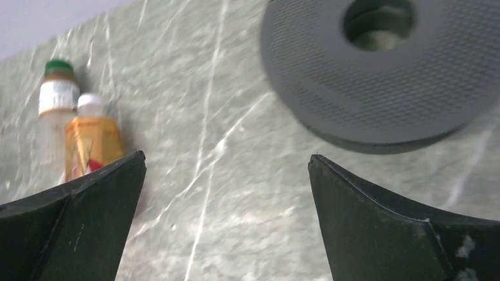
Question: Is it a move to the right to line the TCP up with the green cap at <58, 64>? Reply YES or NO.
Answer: NO

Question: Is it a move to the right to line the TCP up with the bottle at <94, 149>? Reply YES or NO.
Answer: NO

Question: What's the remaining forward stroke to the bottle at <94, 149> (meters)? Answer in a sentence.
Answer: The fingertips would draw level with the bottle at <94, 149> after a forward move of 0.112 meters.

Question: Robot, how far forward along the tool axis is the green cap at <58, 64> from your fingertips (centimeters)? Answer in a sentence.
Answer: The approach-axis offset between the TCP and the green cap at <58, 64> is 26.7 centimeters.

